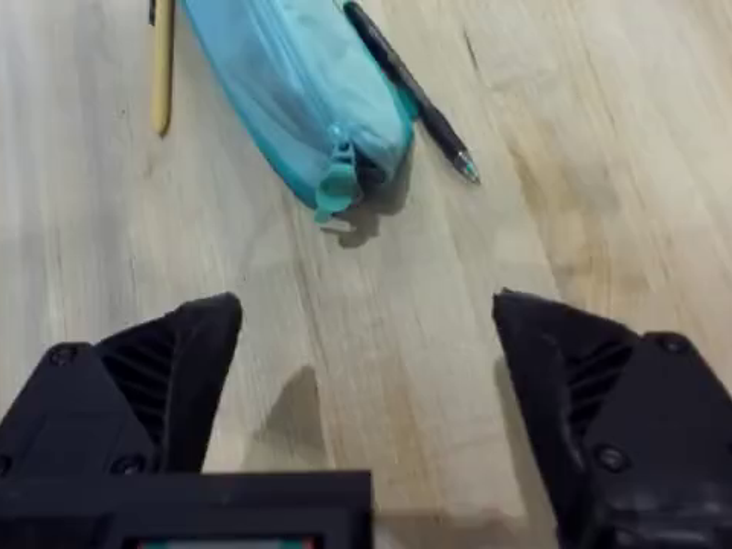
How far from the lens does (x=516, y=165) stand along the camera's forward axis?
1.050 feet

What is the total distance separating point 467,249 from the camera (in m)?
0.310

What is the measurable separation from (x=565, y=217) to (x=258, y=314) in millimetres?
179

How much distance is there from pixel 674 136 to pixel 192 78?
293 millimetres

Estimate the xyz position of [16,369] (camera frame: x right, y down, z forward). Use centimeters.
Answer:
(-20.0, 5.5, 31.9)

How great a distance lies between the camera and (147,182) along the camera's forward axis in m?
0.341

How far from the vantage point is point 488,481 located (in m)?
0.279

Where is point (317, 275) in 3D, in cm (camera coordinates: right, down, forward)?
(-2.7, 0.0, 31.5)

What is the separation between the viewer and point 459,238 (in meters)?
0.312

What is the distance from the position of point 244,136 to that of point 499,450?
0.232 m

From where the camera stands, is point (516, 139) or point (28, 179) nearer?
point (516, 139)

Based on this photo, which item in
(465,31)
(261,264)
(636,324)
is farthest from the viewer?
(465,31)

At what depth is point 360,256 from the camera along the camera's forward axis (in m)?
0.315

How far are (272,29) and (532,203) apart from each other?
16.6 centimetres

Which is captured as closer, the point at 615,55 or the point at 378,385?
the point at 378,385

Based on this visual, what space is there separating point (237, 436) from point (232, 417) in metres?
0.011

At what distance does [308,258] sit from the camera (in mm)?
318

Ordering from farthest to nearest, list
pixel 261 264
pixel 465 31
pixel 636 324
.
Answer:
pixel 465 31 → pixel 261 264 → pixel 636 324

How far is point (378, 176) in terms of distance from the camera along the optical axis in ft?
0.976

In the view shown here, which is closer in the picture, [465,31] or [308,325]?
[308,325]

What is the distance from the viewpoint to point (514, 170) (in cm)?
31.9

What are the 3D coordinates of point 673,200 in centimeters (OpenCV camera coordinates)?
(16.8, -4.1, 30.6)

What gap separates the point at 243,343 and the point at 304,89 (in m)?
0.141
